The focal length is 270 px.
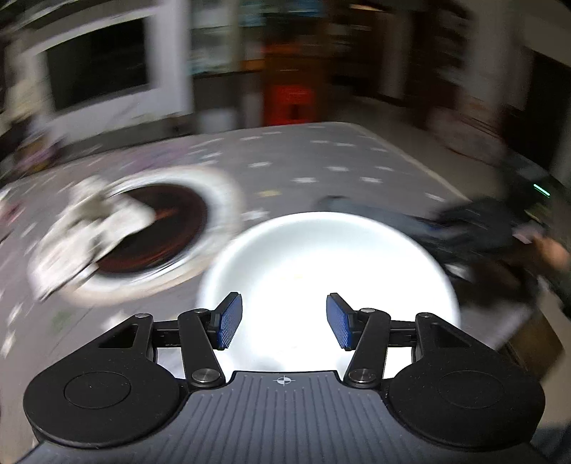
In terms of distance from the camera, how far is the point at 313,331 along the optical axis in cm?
24.8

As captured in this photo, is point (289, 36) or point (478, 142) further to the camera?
point (478, 142)

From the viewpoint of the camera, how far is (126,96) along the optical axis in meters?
1.83

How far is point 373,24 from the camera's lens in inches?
139.28

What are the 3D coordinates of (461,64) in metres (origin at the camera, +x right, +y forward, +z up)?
(2.630, 2.683, 2.519)

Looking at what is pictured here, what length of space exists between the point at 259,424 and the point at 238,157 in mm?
553

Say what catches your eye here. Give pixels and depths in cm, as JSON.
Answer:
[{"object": "bowl", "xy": [321, 271], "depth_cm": 30.1}]

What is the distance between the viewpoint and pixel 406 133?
306.8cm

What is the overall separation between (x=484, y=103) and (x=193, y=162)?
4364 mm

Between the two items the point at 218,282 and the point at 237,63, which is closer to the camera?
the point at 218,282

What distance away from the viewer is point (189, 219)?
1.269 feet

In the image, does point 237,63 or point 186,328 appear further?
point 237,63

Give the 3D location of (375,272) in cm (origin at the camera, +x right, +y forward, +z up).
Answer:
(10.6, 29.3, -4.3)

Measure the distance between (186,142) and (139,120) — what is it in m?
1.95

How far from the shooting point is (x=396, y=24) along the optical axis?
10.301ft

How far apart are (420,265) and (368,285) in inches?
2.52

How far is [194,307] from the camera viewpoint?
0.27m

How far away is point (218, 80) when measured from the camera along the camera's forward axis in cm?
196.2
